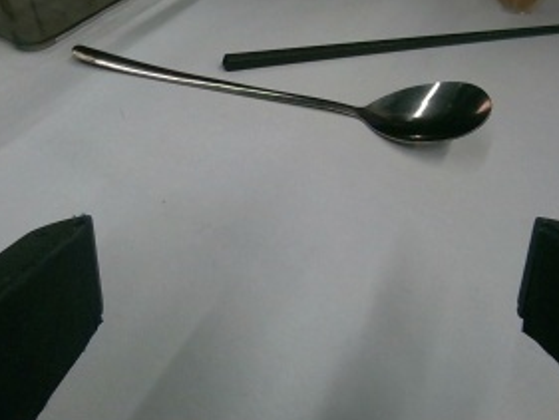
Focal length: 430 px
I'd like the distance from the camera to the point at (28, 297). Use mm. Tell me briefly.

The estimated depth of the point at (28, 297) from the camera is 62 millimetres.

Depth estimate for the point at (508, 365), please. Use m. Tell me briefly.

From the lens, the point at (508, 365) is about 0.134 metres away.

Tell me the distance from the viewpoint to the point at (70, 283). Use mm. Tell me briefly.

From the viewpoint of this photo, the point at (70, 283) is 72 millimetres away.

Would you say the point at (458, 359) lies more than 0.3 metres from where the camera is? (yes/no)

No.

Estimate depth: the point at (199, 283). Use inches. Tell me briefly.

In camera coordinates, the point at (199, 283) has a depth of 5.4 inches.

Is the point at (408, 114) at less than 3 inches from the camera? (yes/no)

No.

